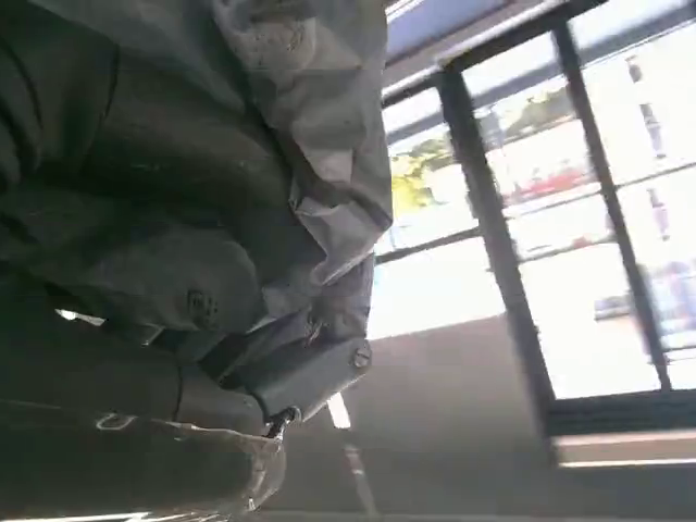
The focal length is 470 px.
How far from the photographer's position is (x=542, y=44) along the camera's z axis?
2555 mm

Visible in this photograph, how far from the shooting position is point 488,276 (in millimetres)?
2806

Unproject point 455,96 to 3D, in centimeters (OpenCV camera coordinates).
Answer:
(63.1, -97.7, 281.1)

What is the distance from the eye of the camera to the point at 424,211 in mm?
2983

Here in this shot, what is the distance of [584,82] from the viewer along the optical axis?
2.480 meters

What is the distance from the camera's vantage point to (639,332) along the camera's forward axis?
8.103ft

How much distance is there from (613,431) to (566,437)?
242 mm

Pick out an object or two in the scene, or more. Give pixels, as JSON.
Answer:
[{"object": "crinkled grey parcel", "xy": [305, 163]}]

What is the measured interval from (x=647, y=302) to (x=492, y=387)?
0.946 meters

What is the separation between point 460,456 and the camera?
2.937 meters

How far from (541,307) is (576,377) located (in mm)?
429

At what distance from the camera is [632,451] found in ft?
7.974

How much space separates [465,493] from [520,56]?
2.609 meters

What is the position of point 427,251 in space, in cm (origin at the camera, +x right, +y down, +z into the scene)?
(49.7, -5.8, 297.4)

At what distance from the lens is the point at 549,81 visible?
2579 mm
